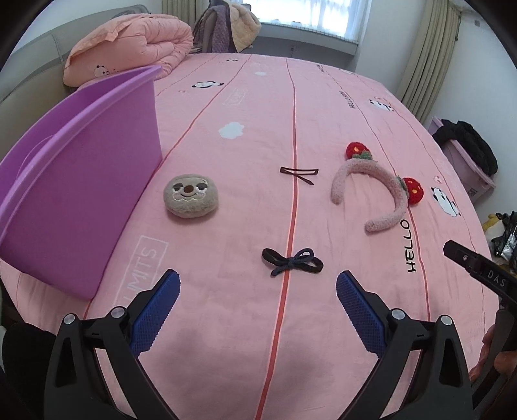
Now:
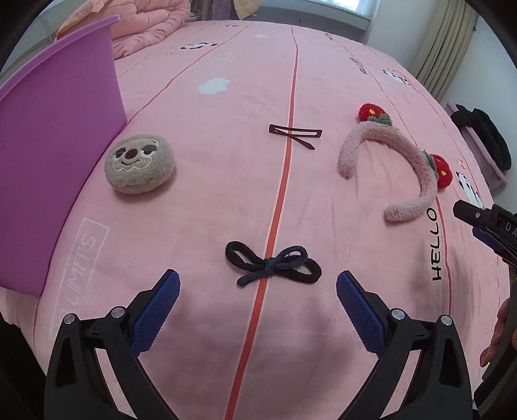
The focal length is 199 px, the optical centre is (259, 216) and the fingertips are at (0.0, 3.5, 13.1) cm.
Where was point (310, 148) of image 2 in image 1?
[310, 184]
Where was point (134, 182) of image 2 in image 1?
[193, 209]
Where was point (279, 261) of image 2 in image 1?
[296, 258]
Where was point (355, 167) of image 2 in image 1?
[342, 196]
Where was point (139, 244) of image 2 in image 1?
[197, 254]
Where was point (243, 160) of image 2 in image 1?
[265, 194]
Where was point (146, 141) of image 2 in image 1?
[198, 180]
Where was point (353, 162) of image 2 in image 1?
[341, 192]
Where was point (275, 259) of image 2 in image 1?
[294, 257]
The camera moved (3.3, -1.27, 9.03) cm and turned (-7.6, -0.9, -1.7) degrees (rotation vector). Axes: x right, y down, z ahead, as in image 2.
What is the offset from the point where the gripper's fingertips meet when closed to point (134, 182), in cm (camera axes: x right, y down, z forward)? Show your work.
Same point in image 1: (193, 209)
Lens distortion: too large to triangulate
Depth ≈ 15.2 cm
Right of the camera ≈ -11.2 cm
Down from the camera ≈ -3.1 cm
From the fingertips = (right, down, depth) - fingertips = (-11.2, -3.1, 15.2) - (0.0, 3.5, 13.1) = (-11.2, -6.6, 2.1) cm
Between the fingers? no
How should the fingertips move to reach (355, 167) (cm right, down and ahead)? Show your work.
Same point in image 1: (342, 196)
Lens distortion: too large to triangulate
Depth ≈ 20.3 cm
Right of the camera ≈ 11.0 cm
Down from the camera ≈ -5.6 cm
From the fingertips = (right, down, depth) - fingertips = (11.0, -5.6, 20.3) - (0.0, 3.5, 13.1) = (11.0, -9.1, 7.2) cm
Between the fingers? no
